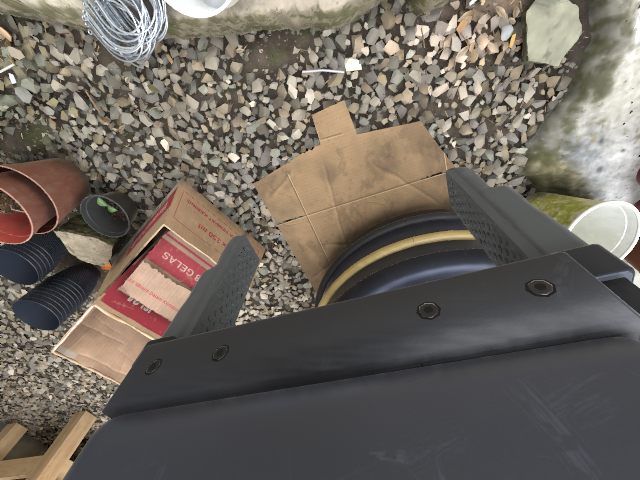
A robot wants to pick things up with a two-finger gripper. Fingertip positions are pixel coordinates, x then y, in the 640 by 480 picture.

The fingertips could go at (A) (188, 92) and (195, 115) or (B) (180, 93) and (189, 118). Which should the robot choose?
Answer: B

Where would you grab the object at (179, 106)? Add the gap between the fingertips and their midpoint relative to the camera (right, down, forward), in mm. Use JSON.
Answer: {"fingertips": [[177, 94], [186, 117]], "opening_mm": 43, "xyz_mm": [-286, -278, 586]}

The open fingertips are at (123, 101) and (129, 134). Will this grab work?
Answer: Yes

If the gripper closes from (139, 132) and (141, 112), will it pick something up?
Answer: No

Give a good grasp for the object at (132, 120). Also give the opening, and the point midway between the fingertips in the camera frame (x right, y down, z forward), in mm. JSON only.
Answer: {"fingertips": [[123, 129], [136, 106]], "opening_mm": 64, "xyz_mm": [-407, -260, 605]}

